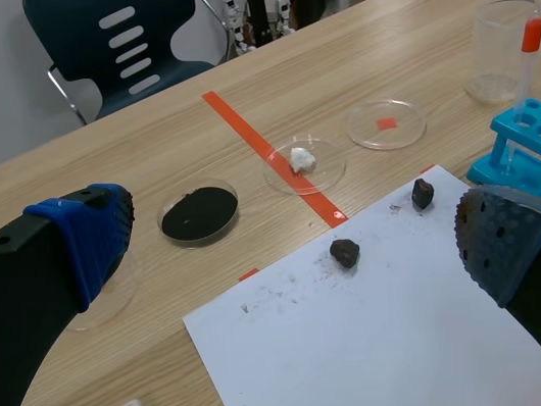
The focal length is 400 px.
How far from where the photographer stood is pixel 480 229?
0.10 meters

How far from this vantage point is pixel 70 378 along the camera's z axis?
32.5cm

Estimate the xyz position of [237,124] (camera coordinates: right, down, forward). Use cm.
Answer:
(-4.4, -10.4, 53.5)

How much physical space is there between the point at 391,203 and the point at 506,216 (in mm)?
319

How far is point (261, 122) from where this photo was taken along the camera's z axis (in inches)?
20.84

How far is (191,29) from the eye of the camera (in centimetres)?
143.3

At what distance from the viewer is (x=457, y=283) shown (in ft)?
1.09

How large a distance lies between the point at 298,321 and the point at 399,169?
0.664 feet

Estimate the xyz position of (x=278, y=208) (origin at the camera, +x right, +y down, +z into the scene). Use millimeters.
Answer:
(8, 6, 420)

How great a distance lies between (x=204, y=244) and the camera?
40.2 cm

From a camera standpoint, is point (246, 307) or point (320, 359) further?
point (246, 307)

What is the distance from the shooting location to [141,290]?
0.38 m

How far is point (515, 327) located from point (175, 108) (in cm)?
49.2

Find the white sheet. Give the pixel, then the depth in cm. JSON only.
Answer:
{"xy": [378, 348], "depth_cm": 30.5}

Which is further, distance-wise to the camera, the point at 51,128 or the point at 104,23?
the point at 51,128

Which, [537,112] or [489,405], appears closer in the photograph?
[489,405]

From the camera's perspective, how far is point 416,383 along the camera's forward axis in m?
0.28

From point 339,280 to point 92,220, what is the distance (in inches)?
11.13
